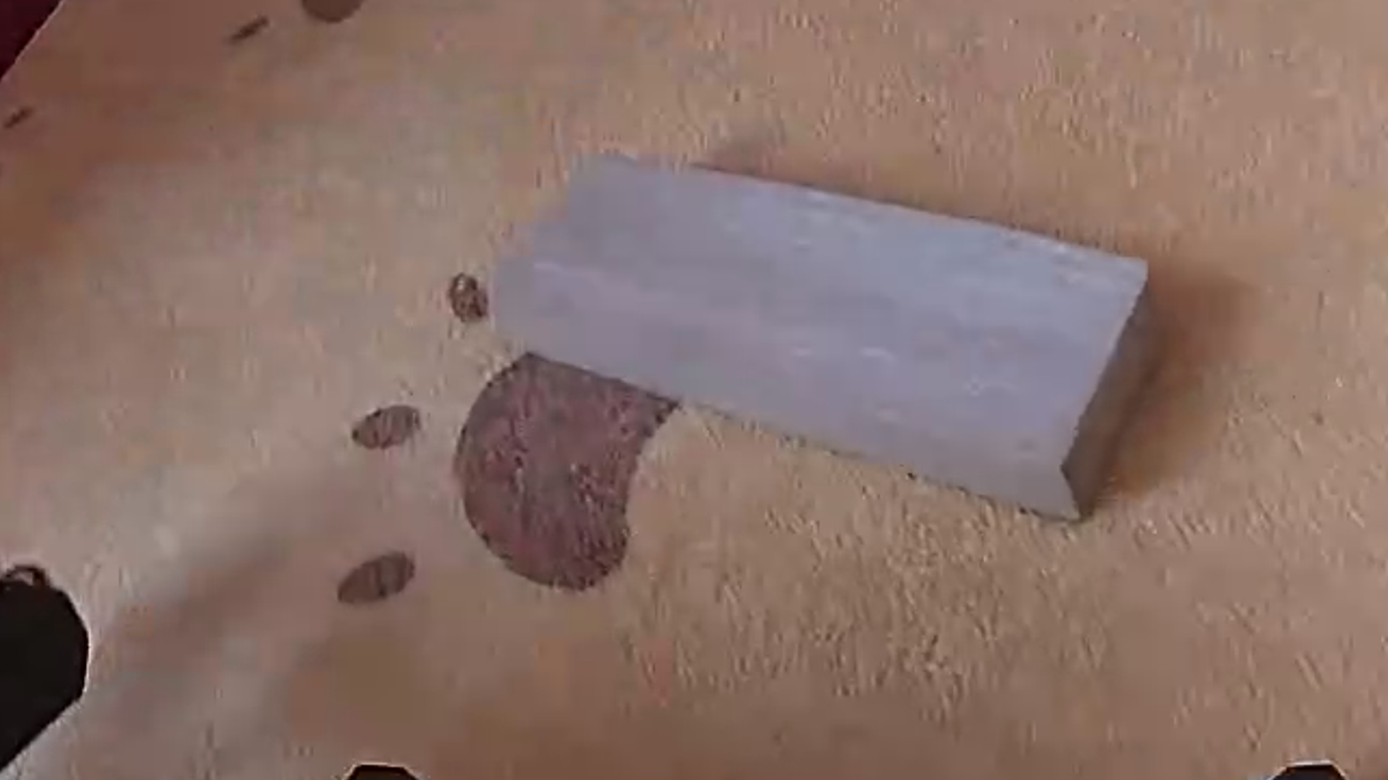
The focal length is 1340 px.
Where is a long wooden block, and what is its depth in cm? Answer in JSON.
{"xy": [982, 357], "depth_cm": 15.2}
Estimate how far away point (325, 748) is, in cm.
16.8
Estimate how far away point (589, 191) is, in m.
0.190
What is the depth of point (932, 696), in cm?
14.7
